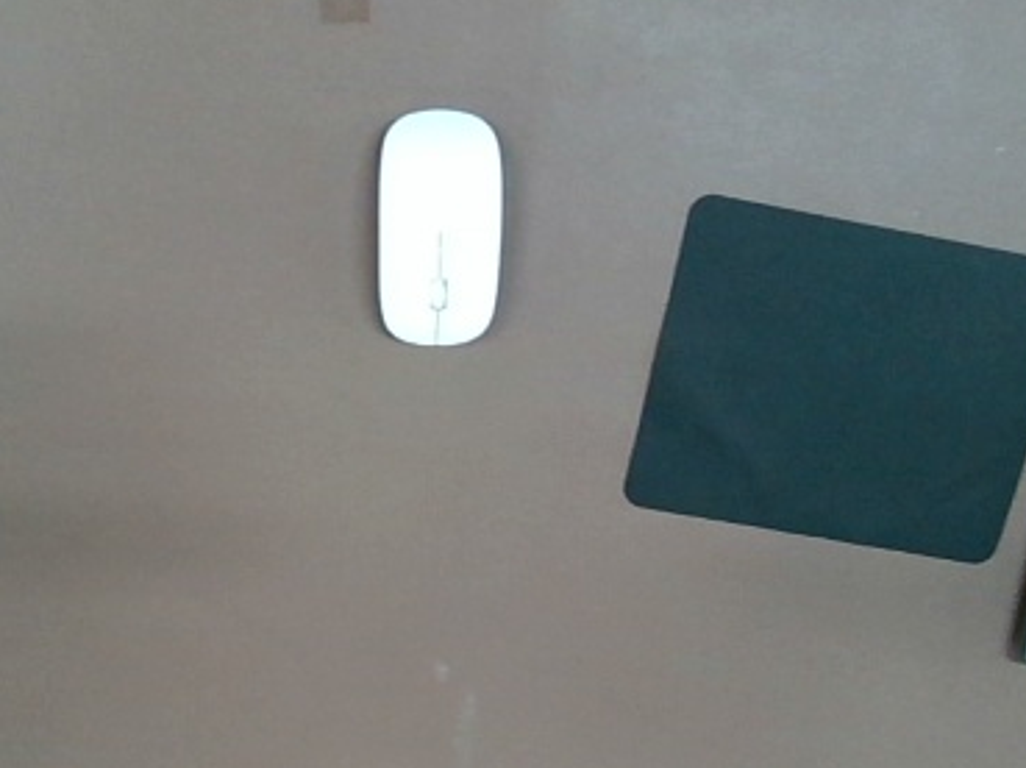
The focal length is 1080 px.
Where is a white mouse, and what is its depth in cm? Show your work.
Position in the image: (440, 218)
Edges: (440, 109), (440, 346)
Apparent span = 346 - 109 = 237 px
Real span ≈ 11.3 cm
Depth = focal length * real span / apparent span = 1080 * 11.3 / 237 = 51.5 cm
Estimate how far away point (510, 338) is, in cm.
54.5
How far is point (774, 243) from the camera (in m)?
0.536
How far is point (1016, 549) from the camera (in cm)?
57.6
